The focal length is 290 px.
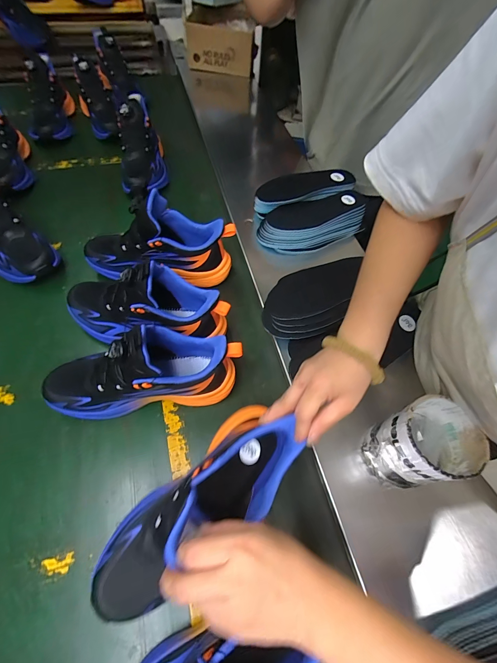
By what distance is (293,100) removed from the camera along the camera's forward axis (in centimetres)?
110.0

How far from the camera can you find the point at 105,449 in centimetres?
40.9

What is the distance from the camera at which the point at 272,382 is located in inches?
18.34

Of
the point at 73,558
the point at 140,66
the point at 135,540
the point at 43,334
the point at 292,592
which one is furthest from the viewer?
the point at 140,66

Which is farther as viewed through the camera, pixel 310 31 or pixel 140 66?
pixel 140 66

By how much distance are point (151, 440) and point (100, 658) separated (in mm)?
216

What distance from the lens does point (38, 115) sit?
71.7 centimetres

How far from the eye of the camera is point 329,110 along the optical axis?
613mm

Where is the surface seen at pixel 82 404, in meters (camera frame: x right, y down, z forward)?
(-0.218, 0.096, 0.388)

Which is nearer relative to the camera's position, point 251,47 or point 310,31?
point 310,31

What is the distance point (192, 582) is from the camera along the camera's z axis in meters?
0.203

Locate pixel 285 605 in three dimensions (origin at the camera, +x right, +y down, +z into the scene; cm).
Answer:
(2.6, 18.7, 20.1)

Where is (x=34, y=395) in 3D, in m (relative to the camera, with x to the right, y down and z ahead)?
(-0.322, 0.097, 0.444)

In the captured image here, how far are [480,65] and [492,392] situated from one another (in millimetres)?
219

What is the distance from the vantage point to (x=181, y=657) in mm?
275

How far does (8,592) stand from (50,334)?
1.101 feet

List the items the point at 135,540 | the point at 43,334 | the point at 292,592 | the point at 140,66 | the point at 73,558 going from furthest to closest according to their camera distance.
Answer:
the point at 140,66
the point at 43,334
the point at 73,558
the point at 135,540
the point at 292,592

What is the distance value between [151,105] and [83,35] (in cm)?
40.1

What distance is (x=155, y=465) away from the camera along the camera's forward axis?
0.400 m

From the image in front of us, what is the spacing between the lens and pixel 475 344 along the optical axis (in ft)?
0.732

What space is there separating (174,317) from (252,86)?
98.2 cm

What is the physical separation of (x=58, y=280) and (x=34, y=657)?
51.0 centimetres

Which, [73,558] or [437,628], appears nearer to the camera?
[437,628]
